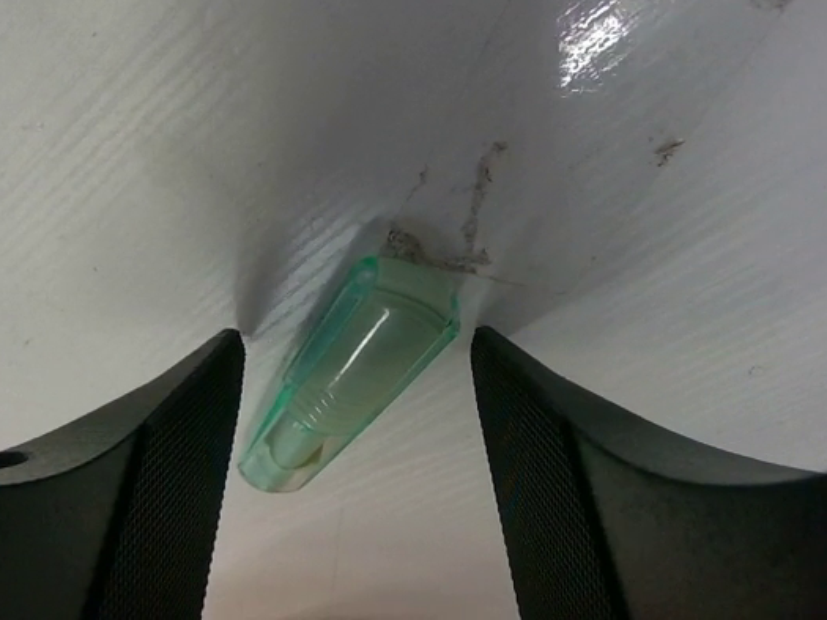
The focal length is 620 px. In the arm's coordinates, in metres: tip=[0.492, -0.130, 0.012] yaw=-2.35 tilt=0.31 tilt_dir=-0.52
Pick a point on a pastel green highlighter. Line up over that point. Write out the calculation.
Pastel green highlighter: at (367, 339)
Going straight down, the gripper lands at: (358, 326)
Error right in the picture ≈ 0.003 m
Error up in the picture ≈ 0.006 m, after correcting for the viewing angle (in raw pixels, the point is below the landing spot)
Picture right, in the arm's axes = (cos(yaw), sin(yaw)) = (cos(-2.35), sin(-2.35)) = (-0.703, -0.711)
Picture up, in the arm's axes = (-sin(yaw), cos(yaw)) = (0.711, -0.703)
Move = error right × picture right + error up × picture up = 0.003 × (-0.703, -0.711) + 0.006 × (0.711, -0.703) = (0.002, -0.006) m
Target = tip + move = (0.492, -0.130) + (0.002, -0.006) = (0.494, -0.136) m
Distance to move = √(0.002² + (-0.006)²) = 0.006 m
Lined up to begin with (within 0.02 m)? 0.006 < 0.02, so yes
